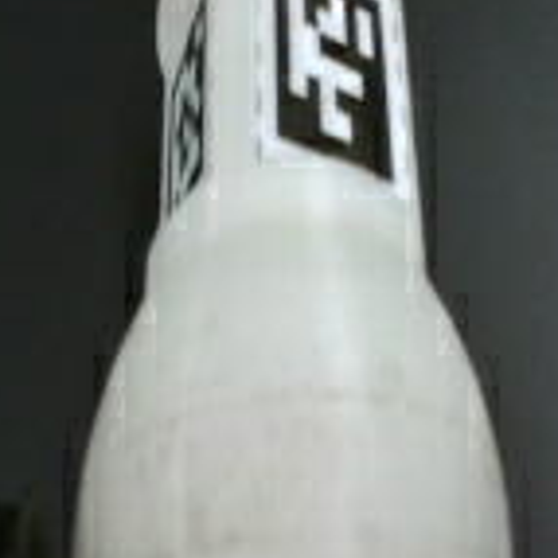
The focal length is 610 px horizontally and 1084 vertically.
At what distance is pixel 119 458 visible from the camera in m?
0.071

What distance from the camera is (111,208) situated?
0.132m

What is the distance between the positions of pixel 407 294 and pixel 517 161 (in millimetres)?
66

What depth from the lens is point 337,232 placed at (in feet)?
0.249

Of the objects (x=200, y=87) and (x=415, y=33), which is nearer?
(x=200, y=87)

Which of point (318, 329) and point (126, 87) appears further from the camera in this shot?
point (126, 87)

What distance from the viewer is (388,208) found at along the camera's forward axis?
83 millimetres

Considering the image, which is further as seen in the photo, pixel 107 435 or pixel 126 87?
pixel 126 87

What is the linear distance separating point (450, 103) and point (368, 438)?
8.0 centimetres

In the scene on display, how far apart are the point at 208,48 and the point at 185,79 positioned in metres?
0.011

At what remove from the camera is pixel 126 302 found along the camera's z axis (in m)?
0.128

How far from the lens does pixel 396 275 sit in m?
0.076

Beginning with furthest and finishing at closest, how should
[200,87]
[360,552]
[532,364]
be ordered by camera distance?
[532,364]
[200,87]
[360,552]

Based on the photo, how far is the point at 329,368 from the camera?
6.6 centimetres

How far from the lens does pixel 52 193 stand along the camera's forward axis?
133 mm

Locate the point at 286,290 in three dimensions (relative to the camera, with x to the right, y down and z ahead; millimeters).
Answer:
(1, 1, 70)

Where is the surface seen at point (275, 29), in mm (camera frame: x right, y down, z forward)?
(-1, -20, 87)

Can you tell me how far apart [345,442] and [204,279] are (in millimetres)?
21

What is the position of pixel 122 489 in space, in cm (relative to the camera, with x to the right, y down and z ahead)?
(-1.7, 1.3, 6.9)

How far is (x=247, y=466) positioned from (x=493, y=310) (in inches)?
3.04

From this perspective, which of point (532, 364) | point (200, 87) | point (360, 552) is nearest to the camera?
point (360, 552)

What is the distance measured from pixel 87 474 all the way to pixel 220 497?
2.4 cm

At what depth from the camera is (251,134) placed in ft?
0.267
